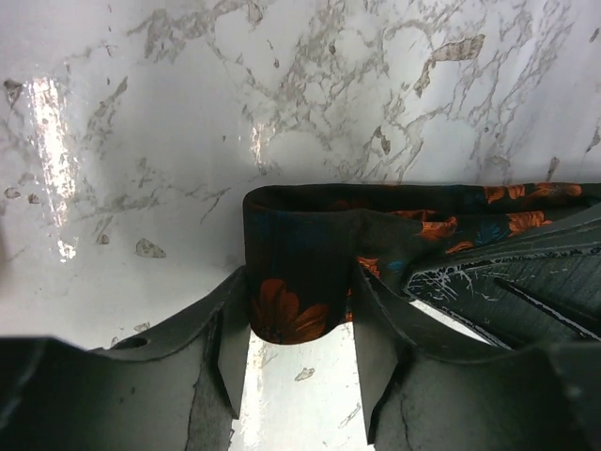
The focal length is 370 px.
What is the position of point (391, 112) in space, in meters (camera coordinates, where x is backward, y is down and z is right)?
(-0.151, -0.047, 0.035)

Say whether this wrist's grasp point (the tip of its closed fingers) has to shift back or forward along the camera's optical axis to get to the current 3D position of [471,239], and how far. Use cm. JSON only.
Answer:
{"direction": "forward", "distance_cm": 2.2}

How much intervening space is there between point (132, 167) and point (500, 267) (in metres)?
0.137

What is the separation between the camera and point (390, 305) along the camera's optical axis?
0.098 m

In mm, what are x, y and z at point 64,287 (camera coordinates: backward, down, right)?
(-126, 21, -83)

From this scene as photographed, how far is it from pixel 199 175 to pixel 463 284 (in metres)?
0.111

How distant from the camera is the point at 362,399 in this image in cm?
12.0

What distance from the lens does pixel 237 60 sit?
0.121 m

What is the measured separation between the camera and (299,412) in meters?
0.198

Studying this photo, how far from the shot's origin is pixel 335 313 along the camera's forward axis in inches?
5.62

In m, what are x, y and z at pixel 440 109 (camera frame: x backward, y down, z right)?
(-0.161, -0.052, 0.059)

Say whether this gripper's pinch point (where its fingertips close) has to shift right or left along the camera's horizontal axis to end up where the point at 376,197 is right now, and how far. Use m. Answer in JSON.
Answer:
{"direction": "right", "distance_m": 0.032}

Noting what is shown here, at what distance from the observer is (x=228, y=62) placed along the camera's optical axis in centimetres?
12.0

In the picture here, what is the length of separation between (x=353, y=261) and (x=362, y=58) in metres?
0.077

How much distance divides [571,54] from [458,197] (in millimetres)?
92

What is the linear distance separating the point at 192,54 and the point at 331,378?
167mm

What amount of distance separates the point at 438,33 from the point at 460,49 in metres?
0.014

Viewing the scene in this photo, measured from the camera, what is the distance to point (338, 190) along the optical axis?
15.1 centimetres

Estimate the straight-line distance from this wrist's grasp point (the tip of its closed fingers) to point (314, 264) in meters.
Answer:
0.021

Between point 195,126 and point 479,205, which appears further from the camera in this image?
point 479,205

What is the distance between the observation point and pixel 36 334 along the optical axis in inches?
5.04

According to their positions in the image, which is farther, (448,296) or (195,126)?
(448,296)

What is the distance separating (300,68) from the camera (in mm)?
130

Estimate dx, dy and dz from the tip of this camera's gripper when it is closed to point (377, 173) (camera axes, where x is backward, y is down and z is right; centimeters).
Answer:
(-1.1, -4.2, 3.3)

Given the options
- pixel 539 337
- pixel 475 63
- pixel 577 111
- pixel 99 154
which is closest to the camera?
pixel 99 154

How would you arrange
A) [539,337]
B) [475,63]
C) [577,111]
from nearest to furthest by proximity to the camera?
[539,337] < [475,63] < [577,111]

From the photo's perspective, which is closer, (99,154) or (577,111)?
(99,154)
